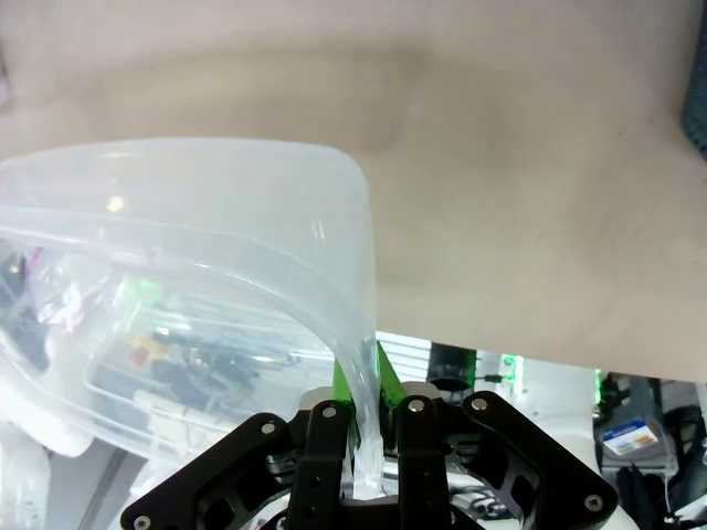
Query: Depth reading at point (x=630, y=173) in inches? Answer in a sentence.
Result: Point (x=630, y=173) appears at a camera distance of 10.0 in.
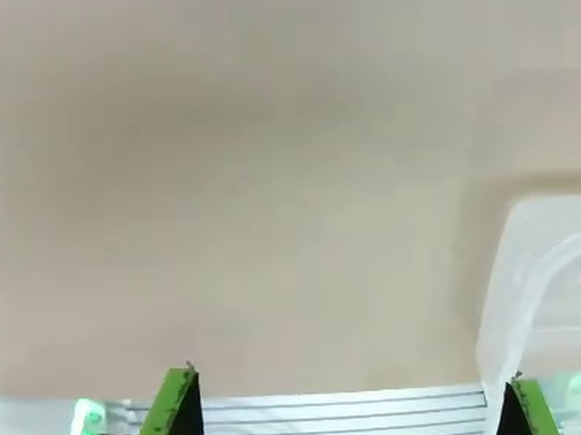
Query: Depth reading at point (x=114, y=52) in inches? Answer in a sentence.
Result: Point (x=114, y=52) appears at a camera distance of 13.0 in.
